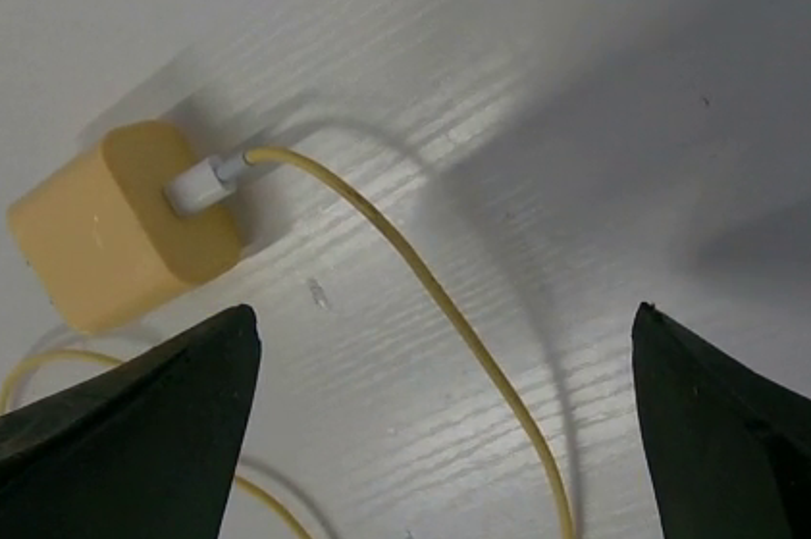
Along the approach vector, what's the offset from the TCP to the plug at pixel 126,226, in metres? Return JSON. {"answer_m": 0.030}
